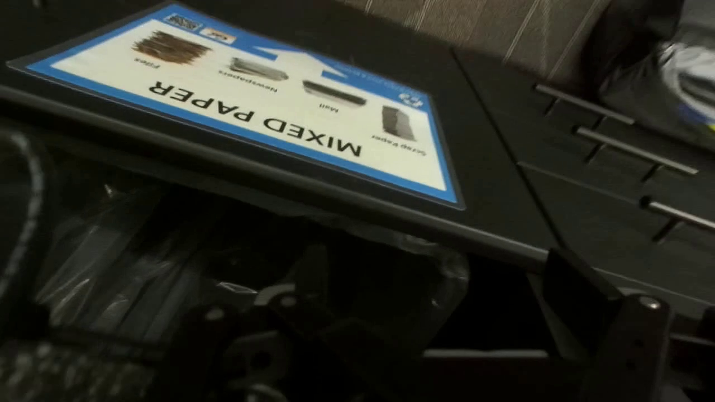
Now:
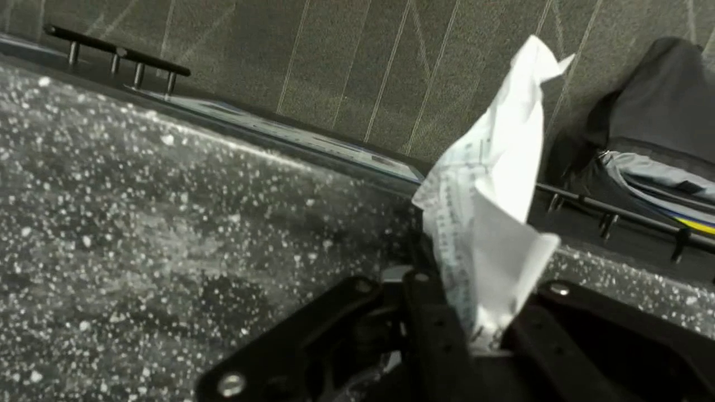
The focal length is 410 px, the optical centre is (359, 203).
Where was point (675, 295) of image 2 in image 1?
out of view
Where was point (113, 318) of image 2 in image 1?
out of view
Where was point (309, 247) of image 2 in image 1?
out of view
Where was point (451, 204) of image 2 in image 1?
out of view
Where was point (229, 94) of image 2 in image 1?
out of view
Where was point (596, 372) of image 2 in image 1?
on the gripper
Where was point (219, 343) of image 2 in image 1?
out of view
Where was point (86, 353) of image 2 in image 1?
out of view
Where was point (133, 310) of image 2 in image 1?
out of view
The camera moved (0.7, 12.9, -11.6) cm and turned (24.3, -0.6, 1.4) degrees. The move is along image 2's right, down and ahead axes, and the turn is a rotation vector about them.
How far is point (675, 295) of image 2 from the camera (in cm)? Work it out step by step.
In image 1: out of view, so can't triangulate
Estimated depth ≈ 17.5 cm
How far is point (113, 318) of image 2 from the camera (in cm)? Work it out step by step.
In image 1: out of view, so can't triangulate
Estimated depth ≈ 18.6 cm
